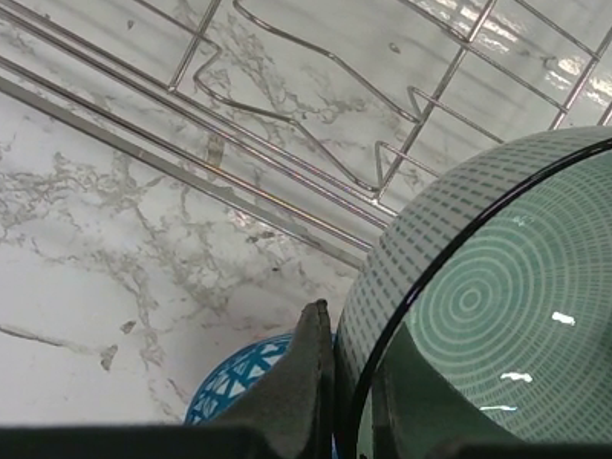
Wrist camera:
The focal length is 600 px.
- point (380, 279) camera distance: 0.107 m
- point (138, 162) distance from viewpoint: 0.311 m
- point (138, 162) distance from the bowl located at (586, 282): 0.225 m
